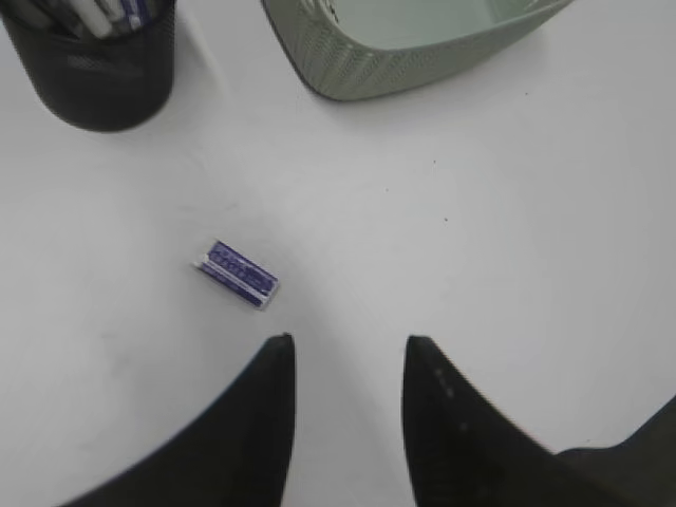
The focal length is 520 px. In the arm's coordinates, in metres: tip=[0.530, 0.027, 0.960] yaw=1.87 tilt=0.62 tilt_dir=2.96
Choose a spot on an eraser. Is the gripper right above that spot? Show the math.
Eraser: pixel (238, 275)
Where the gripper would land: (240, 348)
Error right in the picture ≈ -0.005 m
Error up in the picture ≈ 0.041 m
Picture right, in the arm's axes = (cos(yaw), sin(yaw)) = (cos(1.87), sin(1.87)) = (-0.295, 0.956)
Picture up, in the arm's axes = (-sin(yaw), cos(yaw)) = (-0.956, -0.295)
Move = error right × picture right + error up × picture up = -0.005 × (-0.295, 0.956) + 0.041 × (-0.956, -0.295) = (-0.038, -0.017) m
New position = tip + move = (0.530, 0.027) + (-0.038, -0.017) = (0.492, 0.010) m
Length of the move = √((-0.038)² + (-0.017)²) = 0.042 m
Lined up (within 0.02 m)? 0.042 ≥ 0.02, so no
